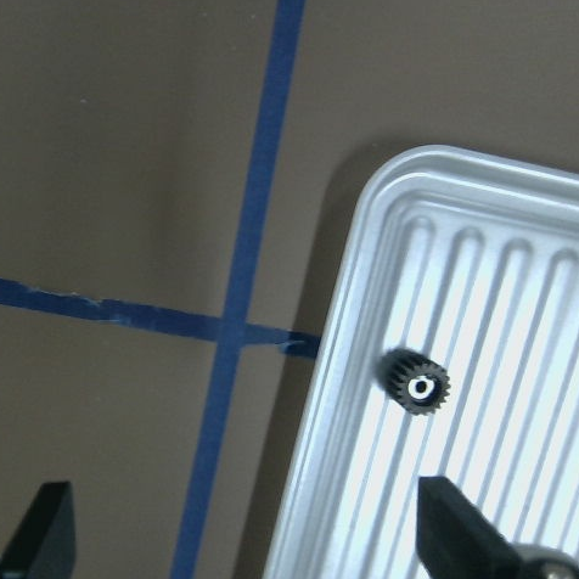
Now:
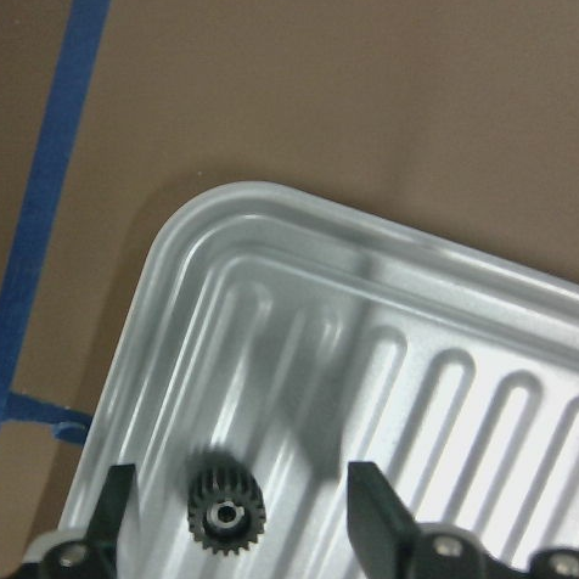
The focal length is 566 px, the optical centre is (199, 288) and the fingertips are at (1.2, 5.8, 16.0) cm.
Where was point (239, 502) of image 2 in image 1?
[432, 375]
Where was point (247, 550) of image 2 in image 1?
[439, 408]
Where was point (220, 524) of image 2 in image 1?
[419, 395]
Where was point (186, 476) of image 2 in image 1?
[384, 367]
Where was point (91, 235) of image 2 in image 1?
[299, 200]
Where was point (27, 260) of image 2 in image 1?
[252, 224]
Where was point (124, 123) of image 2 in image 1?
[317, 115]
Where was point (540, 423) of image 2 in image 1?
out of view
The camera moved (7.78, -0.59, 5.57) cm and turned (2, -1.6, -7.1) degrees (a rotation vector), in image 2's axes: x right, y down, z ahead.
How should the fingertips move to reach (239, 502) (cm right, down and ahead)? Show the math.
Match in image 1: (432, 375)
Lens distortion: small
Without the rotation = (432, 375) rotated by (-2, 1.6, 7.1) degrees = (438, 426)
Disparity in x = 438 - 239 = 199 px
Pixels from centre = 438 - 199 = 239 px
Depth = (focal length · move right - pixels from centre · move ahead) / disparity = (566 · 7.78 - 239 · 5.57) / 199 = (4403.48 - 1331.23) / 199 = 3072.25 / 199 = 15.4 cm
Right of the camera = (x - centre x) · depth / focal length = (239 - 199) · 15.4 / 566 = 1.1 cm
Down from the camera = (y - centre y) · depth / focal length = (502 - 288) · 15.4 / 566 = 5.8 cm
Offset = (right, down, depth) - fingertips = (1.1, 5.8, 15.4) - (1.2, 5.8, 16.0) = (-0.1, 0.0, -0.6) cm
Between the fingers? yes
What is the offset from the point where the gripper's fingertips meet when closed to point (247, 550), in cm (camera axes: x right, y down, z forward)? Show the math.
Match in image 1: (439, 408)
Lens distortion: small
Without the rotation = (439, 408) rotated by (-2, 1.6, 7.1) degrees = (442, 461)
Disparity in x = 442 - 247 = 195 px
Pixels from centre = 442 - 199 = 243 px
Depth = (focal length · move right - pixels from centre · move ahead) / disparity = (566 · 7.78 - 243 · 5.57) / 195 = (4403.48 - 1353.51) / 195 = 3049.97 / 195 = 15.6 cm
Right of the camera = (x - centre x) · depth / focal length = (247 - 199) · 15.6 / 566 = 1.3 cm
Down from the camera = (y - centre y) · depth / focal length = (550 - 288) · 15.6 / 566 = 7.2 cm
Offset = (right, down, depth) - fingertips = (1.3, 7.2, 15.6) - (1.2, 5.8, 16.0) = (0.1, 1.4, -0.4) cm
Between the fingers? maybe
